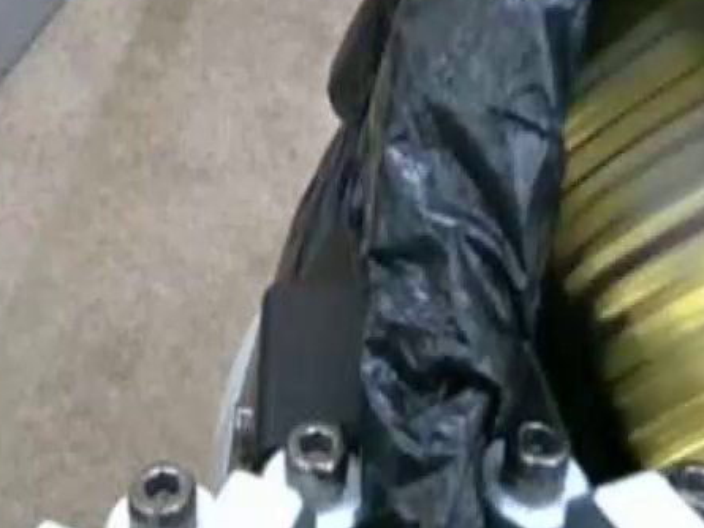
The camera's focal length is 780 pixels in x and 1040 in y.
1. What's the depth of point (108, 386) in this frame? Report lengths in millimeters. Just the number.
534
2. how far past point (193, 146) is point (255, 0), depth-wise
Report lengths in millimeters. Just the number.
150
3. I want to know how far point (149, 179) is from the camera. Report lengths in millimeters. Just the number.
652
